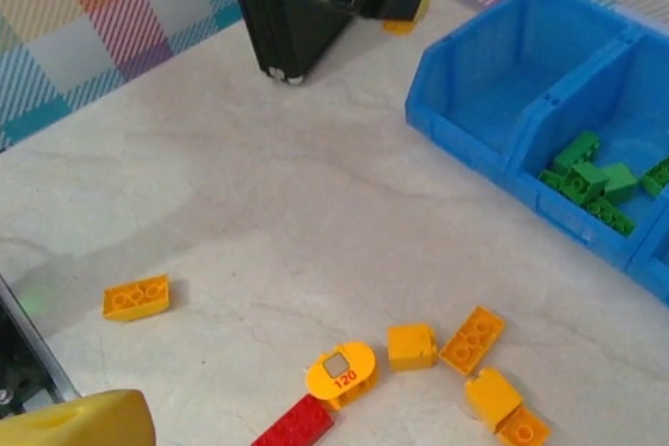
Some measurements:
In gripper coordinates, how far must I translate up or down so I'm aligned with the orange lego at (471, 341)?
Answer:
260 millimeters down
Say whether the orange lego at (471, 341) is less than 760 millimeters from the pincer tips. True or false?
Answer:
true
